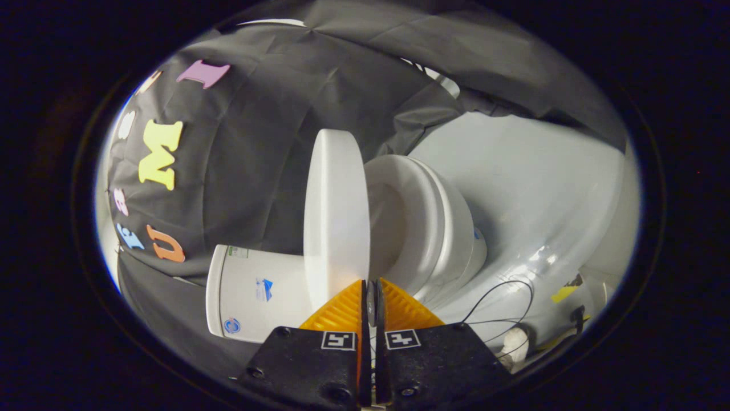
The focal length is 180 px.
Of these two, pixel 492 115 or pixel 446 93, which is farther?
pixel 446 93

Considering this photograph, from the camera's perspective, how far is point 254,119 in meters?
0.62

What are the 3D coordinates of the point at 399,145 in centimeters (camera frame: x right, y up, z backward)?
(16.3, 40.0, -96.0)

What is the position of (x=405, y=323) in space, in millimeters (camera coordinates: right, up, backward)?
(19, -72, -79)

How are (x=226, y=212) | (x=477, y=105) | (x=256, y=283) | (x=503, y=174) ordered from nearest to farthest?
1. (x=256, y=283)
2. (x=503, y=174)
3. (x=477, y=105)
4. (x=226, y=212)

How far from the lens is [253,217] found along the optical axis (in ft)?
2.94

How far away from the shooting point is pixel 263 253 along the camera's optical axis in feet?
1.66

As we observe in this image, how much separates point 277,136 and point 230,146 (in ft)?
0.83

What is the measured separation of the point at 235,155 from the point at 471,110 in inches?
44.86

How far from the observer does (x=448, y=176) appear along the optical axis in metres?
0.68

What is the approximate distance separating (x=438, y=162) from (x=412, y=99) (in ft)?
1.32

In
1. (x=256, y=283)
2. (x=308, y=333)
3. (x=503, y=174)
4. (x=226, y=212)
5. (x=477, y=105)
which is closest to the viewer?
(x=308, y=333)

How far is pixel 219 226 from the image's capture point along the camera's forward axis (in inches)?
31.35

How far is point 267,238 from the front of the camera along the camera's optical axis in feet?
3.34

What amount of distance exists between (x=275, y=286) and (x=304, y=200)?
67.1 cm

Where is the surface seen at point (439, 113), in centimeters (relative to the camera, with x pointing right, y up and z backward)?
(34.5, 53.8, -74.6)

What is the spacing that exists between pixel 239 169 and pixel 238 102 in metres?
0.39

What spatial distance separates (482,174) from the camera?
55.2 centimetres

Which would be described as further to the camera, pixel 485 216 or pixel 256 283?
pixel 485 216

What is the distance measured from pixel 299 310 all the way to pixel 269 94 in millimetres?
960

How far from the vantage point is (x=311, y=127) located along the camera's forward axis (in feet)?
2.57

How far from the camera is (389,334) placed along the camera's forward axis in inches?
2.59

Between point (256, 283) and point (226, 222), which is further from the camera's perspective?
point (226, 222)
